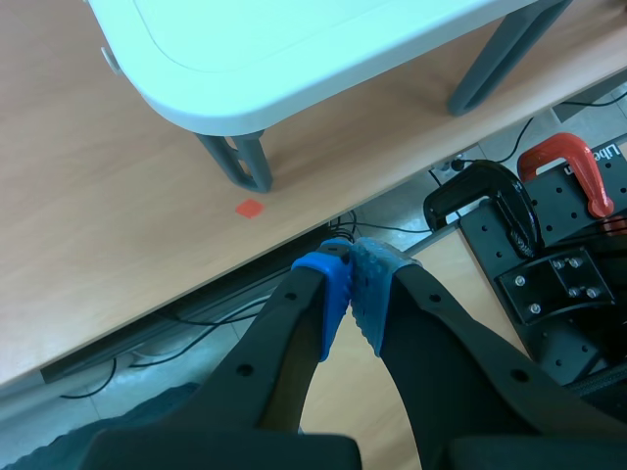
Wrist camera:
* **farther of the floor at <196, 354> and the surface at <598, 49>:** the floor at <196, 354>
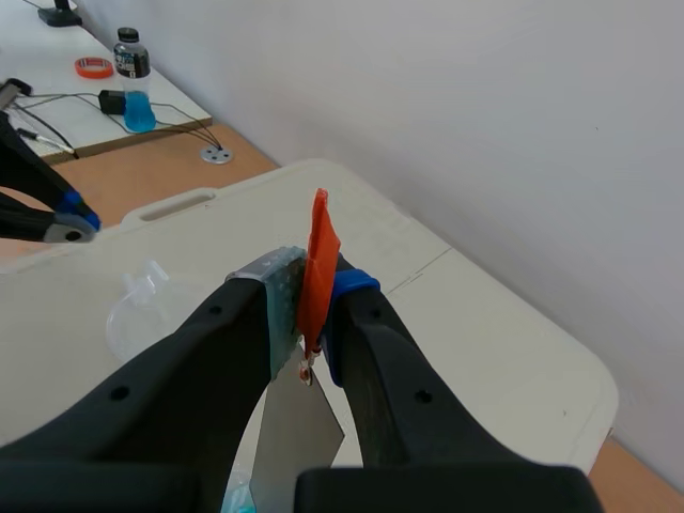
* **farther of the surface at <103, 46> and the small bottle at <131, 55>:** the surface at <103, 46>
